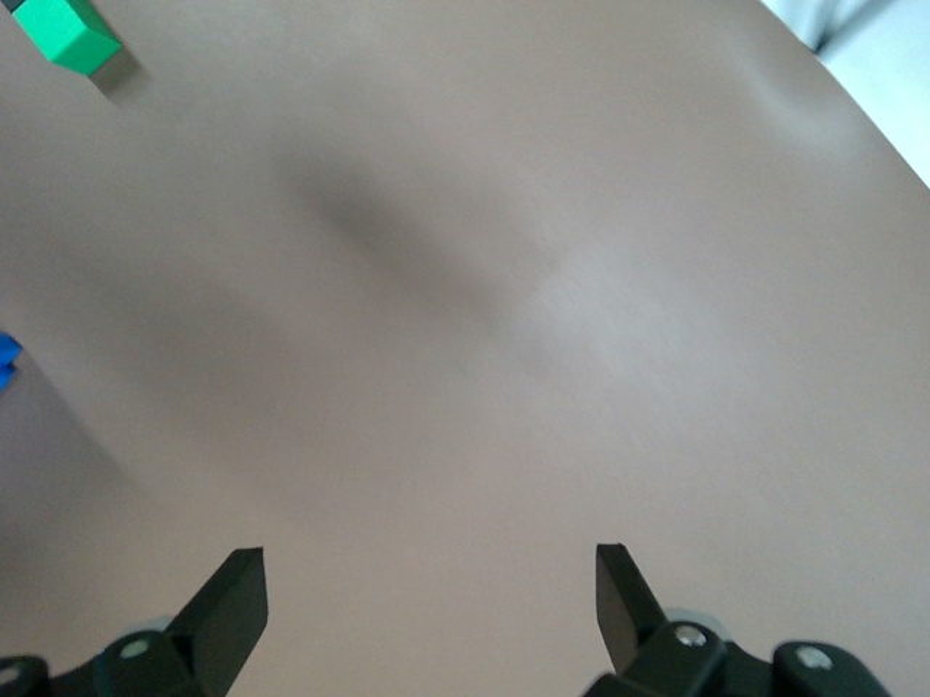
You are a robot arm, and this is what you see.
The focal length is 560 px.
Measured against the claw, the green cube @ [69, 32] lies left.
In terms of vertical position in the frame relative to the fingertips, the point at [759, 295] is further up.
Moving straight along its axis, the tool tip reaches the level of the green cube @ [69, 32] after 9 inches.
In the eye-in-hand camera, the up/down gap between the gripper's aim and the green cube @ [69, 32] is 9 inches up.
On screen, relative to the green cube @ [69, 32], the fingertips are lower.
